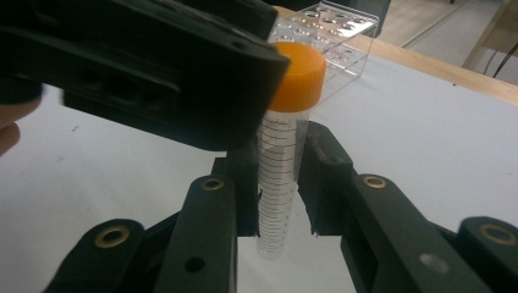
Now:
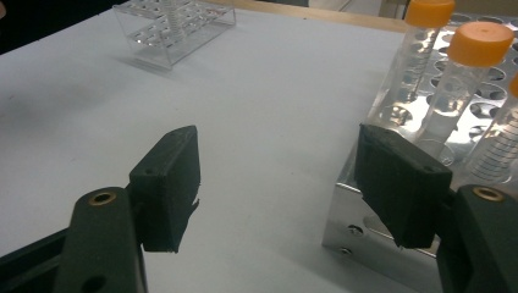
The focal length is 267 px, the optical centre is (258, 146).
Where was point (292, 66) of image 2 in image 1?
[459, 170]
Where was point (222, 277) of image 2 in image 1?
out of view
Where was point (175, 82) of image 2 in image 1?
hidden
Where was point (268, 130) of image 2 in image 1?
out of view
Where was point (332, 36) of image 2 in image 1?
[506, 125]
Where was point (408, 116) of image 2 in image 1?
out of view
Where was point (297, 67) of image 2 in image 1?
[468, 175]
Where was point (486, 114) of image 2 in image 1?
out of view
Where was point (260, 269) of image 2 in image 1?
out of view
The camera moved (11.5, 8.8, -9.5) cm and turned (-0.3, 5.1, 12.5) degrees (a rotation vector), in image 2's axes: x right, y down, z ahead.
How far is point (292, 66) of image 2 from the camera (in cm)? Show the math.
Same point in image 1: (459, 170)
Lens distortion: small
Corrected for the turn = (459, 170) rotated by (0.3, -5.1, -12.5) degrees = (424, 128)
Disparity in x = 424 - 292 = 132 px
Pixels from centre = 424 - 258 = 166 px
Depth = (focal length * move right - pixels from centre * move ahead) / disparity = (267 * 11.5 - 166 * (-9.5)) / 132 = (3070.5 - (-1577)) / 132 = 4647.5 / 132 = 35.2 cm
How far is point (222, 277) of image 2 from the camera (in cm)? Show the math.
Same point in image 1: out of view, so can't triangulate
Estimated depth ≈ 17.3 cm
